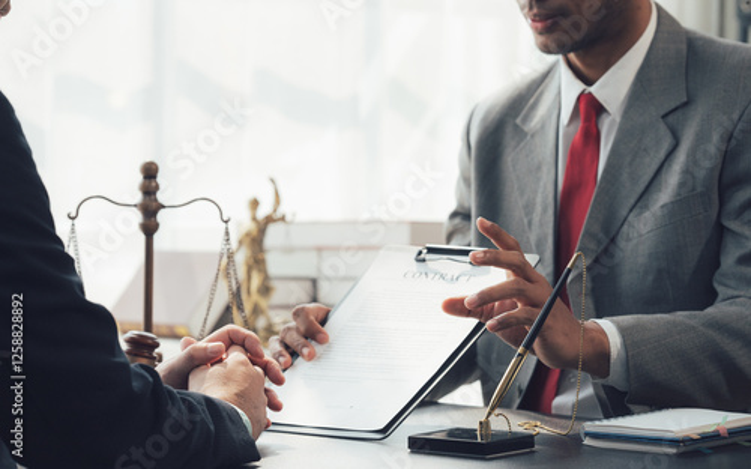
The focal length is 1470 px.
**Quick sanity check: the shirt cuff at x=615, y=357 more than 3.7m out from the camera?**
no

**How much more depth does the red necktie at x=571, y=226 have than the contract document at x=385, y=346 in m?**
about 0.33m

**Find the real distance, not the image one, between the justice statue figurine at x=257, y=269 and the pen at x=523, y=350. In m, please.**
about 1.00m

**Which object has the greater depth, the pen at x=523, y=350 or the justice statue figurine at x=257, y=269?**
the justice statue figurine

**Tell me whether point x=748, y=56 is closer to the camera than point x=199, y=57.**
yes

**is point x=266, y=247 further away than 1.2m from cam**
yes

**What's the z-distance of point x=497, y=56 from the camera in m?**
about 2.60m

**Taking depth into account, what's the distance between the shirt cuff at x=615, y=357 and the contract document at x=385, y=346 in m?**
about 0.26m

